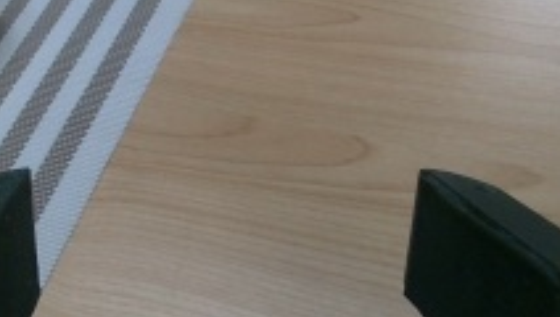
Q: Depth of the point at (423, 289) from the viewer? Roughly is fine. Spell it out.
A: Ninety-nine millimetres.
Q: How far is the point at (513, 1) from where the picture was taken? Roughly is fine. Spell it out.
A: Two hundred forty millimetres.
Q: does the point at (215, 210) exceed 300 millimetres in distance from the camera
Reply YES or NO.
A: NO.
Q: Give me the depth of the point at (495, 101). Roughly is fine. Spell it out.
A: Two hundred eleven millimetres.
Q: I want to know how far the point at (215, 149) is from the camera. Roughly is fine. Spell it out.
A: Two hundred six millimetres.
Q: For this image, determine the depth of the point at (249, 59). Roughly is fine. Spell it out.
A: Two hundred thirty-one millimetres.
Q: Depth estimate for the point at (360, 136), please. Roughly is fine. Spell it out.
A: Two hundred six millimetres.
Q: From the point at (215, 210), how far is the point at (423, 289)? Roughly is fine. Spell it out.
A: One hundred three millimetres.
